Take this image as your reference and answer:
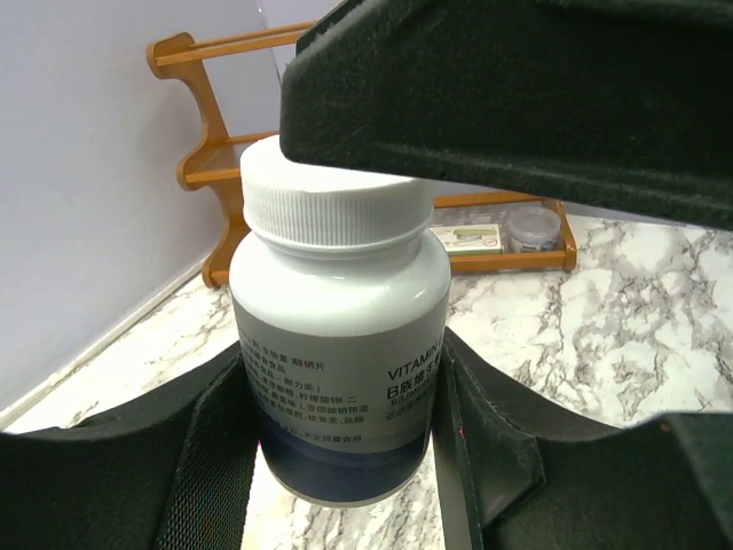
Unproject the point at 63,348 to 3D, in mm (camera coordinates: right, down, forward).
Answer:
(-397, 88, 575)

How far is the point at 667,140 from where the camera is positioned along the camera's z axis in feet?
0.192

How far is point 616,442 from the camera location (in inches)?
1.65

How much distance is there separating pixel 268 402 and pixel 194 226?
26.36 inches

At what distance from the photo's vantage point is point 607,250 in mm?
570

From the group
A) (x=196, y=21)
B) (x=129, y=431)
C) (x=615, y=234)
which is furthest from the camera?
(x=196, y=21)

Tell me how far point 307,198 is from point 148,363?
549mm

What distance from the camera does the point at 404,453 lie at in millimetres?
111

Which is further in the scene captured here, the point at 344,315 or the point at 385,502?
the point at 385,502

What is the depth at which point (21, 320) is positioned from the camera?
1.729 feet

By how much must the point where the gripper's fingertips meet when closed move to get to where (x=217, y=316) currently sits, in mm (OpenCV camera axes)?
(-198, 29, 448)

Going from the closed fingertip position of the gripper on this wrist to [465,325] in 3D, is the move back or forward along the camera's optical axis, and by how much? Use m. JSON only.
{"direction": "forward", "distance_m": 0.356}

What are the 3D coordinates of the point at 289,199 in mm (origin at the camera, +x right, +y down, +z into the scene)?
(-14, -14, 76)

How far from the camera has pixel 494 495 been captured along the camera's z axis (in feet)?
0.236

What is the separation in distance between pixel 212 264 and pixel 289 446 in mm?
575

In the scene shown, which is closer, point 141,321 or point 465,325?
point 465,325

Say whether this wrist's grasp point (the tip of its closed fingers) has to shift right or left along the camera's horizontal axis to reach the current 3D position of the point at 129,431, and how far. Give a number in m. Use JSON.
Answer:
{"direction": "left", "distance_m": 0.028}

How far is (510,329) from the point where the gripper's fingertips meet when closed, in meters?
0.377

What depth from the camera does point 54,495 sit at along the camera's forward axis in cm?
4.9

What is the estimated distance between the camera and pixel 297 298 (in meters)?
0.084

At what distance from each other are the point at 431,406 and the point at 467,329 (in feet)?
1.294

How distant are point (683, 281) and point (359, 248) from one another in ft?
1.810

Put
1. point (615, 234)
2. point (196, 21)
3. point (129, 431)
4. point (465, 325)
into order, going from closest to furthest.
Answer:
1. point (129, 431)
2. point (465, 325)
3. point (615, 234)
4. point (196, 21)

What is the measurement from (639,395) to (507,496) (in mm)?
407

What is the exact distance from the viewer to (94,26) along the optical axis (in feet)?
1.739

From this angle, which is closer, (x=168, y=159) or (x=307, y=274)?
(x=307, y=274)

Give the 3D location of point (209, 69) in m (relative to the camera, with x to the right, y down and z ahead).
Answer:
(-0.245, -0.321, 0.675)
